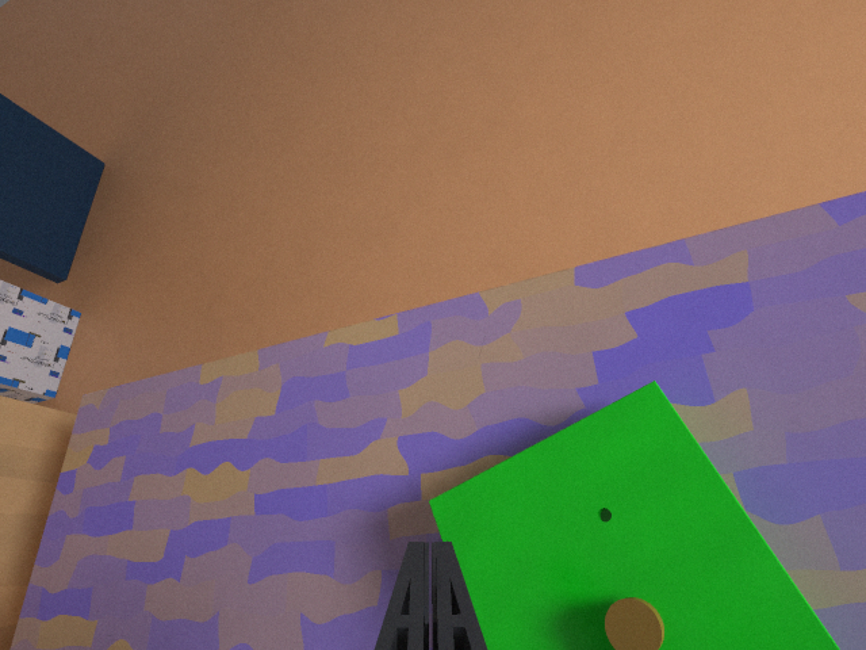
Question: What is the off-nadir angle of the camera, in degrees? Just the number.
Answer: 36

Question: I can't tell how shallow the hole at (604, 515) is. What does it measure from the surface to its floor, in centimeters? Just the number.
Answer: 0.4

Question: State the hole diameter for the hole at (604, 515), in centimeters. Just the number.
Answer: 0.5

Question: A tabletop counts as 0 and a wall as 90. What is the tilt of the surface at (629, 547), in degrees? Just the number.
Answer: 0

